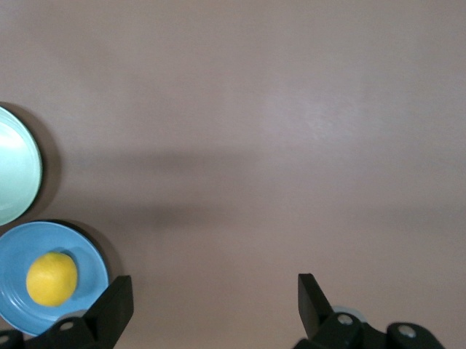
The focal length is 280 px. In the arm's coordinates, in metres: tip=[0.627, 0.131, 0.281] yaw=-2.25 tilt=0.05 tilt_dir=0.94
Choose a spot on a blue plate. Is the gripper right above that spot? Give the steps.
Blue plate: pixel (30, 240)
Where the gripper would land: (234, 192)
Offset right in the image ~ -0.333 m
Offset up in the image ~ -0.075 m
Image right, in the arm's axes = (cos(yaw), sin(yaw)) = (cos(-2.25), sin(-2.25)) = (-0.628, -0.778)
Image up, in the arm's axes = (-sin(yaw), cos(yaw)) = (0.778, -0.628)
Move = offset right * image right + offset up * image up = -0.333 * (-0.628, -0.778) + (-0.075) * (0.778, -0.628) = (0.151, 0.306) m
Goal = tip + move = (0.627, 0.131) + (0.151, 0.306) = (0.778, 0.437) m
Distance to move = sqrt(0.151**2 + 0.306**2) = 0.341 m
Lined up (within 0.02 m)? 0.341 >= 0.02, so no
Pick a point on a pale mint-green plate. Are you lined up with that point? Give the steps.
Pale mint-green plate: pixel (20, 155)
Where the gripper would land: (234, 192)
Offset right in the image ~ -0.334 m
Offset up in the image ~ 0.062 m
Image right, in the arm's axes = (cos(yaw), sin(yaw)) = (cos(-2.25), sin(-2.25)) = (-0.628, -0.778)
Image up, in the arm's axes = (-sin(yaw), cos(yaw)) = (0.778, -0.628)
Move = offset right * image right + offset up * image up = -0.334 * (-0.628, -0.778) + 0.062 * (0.778, -0.628) = (0.258, 0.221) m
Goal = tip + move = (0.627, 0.131) + (0.258, 0.221) = (0.885, 0.352) m
Distance to move = sqrt(0.258**2 + 0.221**2) = 0.340 m
Lined up (within 0.02 m)? 0.340 >= 0.02, so no
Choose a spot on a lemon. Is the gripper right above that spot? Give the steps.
Lemon: pixel (52, 274)
Where the gripper would land: (234, 192)
Offset right in the image ~ -0.268 m
Offset up in the image ~ -0.111 m
Image right, in the arm's axes = (cos(yaw), sin(yaw)) = (cos(-2.25), sin(-2.25)) = (-0.628, -0.778)
Image up, in the arm's axes = (-sin(yaw), cos(yaw)) = (0.778, -0.628)
Move = offset right * image right + offset up * image up = -0.268 * (-0.628, -0.778) + (-0.111) * (0.778, -0.628) = (0.082, 0.278) m
Goal = tip + move = (0.627, 0.131) + (0.082, 0.278) = (0.709, 0.409) m
Distance to move = sqrt(0.082**2 + 0.278**2) = 0.290 m
Lined up (within 0.02 m)? 0.290 >= 0.02, so no
